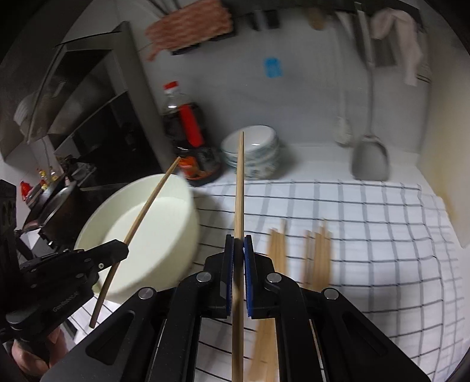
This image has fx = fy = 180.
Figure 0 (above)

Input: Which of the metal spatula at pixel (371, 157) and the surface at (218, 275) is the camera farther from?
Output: the metal spatula at pixel (371, 157)
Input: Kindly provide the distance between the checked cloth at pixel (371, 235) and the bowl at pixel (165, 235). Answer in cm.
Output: approximately 36.4 cm
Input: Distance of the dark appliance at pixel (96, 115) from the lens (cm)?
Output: approximately 42.4 cm
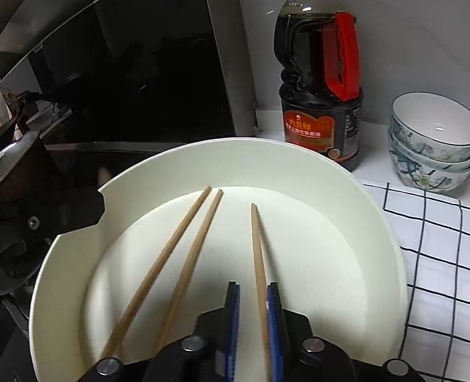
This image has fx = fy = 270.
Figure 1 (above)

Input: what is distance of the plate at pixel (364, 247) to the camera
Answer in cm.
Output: approximately 18.9 cm
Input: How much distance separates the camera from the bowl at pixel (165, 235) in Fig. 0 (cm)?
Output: approximately 32.2 cm
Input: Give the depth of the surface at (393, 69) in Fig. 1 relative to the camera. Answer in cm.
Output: approximately 29.1 cm
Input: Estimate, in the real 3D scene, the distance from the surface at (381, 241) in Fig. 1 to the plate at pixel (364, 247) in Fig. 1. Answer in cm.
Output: approximately 2.8 cm
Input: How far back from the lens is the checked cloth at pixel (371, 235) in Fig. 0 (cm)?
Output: approximately 23.1 cm
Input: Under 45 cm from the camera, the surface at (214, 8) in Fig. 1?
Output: yes
